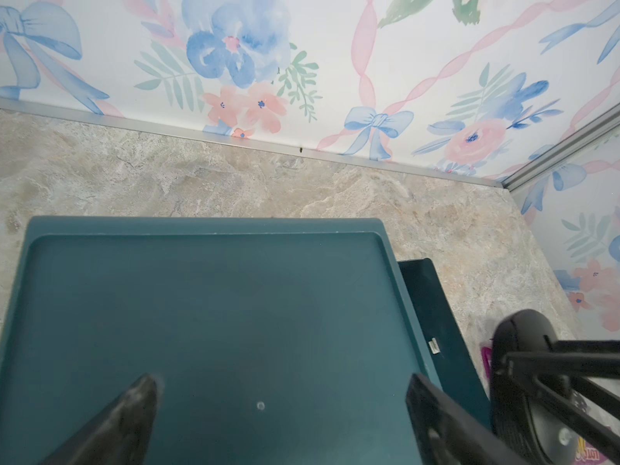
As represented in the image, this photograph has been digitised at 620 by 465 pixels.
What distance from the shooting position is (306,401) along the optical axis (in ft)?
0.40

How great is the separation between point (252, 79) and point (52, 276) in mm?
394

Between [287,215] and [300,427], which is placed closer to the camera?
[300,427]

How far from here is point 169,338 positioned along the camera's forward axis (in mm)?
110

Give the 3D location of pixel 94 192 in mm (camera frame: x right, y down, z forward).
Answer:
(-292, -51, 323)

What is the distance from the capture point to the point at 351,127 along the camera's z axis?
530 millimetres

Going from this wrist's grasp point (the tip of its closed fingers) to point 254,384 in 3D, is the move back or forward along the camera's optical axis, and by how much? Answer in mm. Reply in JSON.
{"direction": "forward", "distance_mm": 21}

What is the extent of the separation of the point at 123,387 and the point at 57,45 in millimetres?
445

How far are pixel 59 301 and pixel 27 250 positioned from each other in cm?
2.5

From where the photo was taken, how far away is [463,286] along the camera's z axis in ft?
1.70

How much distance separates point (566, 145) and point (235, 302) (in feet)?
2.87

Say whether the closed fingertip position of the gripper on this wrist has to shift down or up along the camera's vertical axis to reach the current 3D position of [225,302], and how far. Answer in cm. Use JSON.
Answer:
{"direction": "up", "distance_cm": 1.9}

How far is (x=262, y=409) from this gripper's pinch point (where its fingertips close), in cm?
3.1

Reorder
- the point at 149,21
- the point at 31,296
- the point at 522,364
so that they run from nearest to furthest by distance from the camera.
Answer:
the point at 31,296, the point at 522,364, the point at 149,21

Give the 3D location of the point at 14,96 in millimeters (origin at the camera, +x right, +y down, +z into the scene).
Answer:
(-439, -190, 345)

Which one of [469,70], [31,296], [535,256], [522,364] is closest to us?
[31,296]

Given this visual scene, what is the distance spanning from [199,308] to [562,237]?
87.8 centimetres

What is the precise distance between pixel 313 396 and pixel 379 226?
109 millimetres

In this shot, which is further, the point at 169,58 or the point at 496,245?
the point at 496,245

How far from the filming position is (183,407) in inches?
3.98

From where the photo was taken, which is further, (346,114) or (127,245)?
(346,114)

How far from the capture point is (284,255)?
0.15 metres

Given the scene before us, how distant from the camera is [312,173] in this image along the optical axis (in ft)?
1.64

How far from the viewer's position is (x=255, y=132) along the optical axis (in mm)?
488

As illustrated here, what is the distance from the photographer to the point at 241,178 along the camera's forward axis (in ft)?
1.41

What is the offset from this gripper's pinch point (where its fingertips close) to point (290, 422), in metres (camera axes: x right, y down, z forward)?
(0.000, 0.028, 0.021)

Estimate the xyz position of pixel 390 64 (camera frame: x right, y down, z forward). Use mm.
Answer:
(128, -254, 442)
